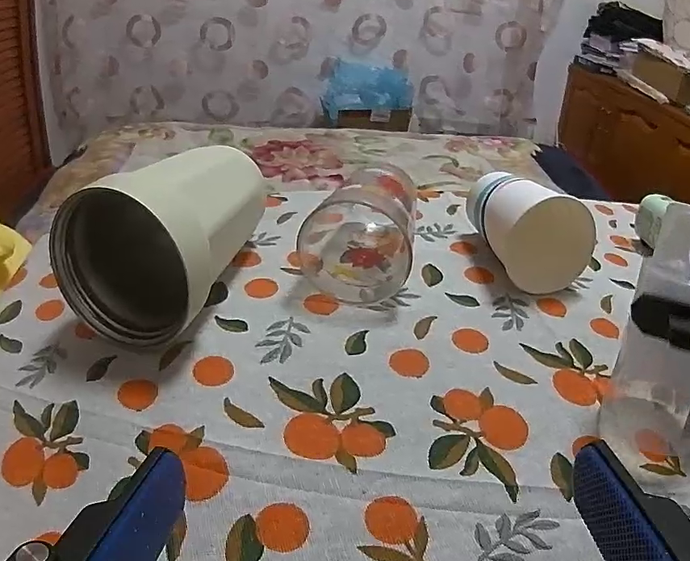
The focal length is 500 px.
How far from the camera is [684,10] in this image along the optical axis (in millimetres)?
1573

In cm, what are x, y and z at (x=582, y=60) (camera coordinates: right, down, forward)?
(112.4, -108.7, 204.5)

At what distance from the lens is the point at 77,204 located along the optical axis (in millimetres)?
226

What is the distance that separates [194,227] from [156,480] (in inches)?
6.15

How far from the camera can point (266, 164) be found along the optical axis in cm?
123.3

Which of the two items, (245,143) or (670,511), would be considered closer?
(670,511)

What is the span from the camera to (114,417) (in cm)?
21.3

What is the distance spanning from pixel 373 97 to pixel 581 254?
1.864 m

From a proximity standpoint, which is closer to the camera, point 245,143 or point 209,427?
point 209,427

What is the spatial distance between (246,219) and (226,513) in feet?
0.598

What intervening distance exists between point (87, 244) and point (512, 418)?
0.809ft

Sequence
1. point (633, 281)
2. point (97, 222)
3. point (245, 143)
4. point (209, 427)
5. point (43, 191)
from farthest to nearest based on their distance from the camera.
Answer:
point (245, 143) → point (43, 191) → point (633, 281) → point (97, 222) → point (209, 427)

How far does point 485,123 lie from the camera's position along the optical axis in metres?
2.179

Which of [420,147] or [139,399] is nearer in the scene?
[139,399]

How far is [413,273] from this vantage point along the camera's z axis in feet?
1.081

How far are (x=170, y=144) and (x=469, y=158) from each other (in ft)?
2.749

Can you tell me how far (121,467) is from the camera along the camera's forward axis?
190 millimetres

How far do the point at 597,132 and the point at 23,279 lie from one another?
2257mm

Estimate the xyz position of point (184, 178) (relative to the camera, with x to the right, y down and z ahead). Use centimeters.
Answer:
(-8.8, -5.6, 25.8)

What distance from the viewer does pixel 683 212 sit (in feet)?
1.085

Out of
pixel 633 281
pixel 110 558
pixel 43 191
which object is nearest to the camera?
pixel 110 558

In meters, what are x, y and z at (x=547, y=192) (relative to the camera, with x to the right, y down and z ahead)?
(0.129, -0.058, 0.297)

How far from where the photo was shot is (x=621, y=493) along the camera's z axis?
0.082 m
